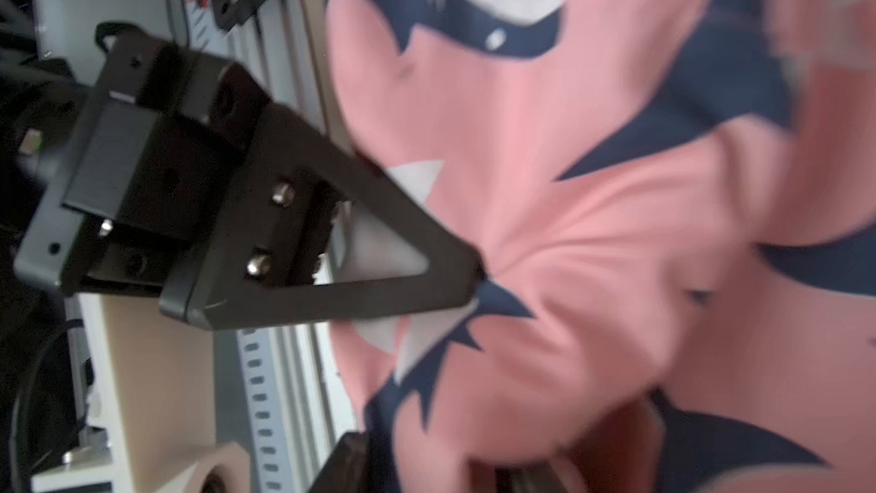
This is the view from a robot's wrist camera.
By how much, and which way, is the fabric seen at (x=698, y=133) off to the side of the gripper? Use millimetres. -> 49 millimetres to the right, roughly.
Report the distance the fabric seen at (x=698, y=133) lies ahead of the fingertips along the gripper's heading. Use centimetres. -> About 1.2 centimetres, forward only.
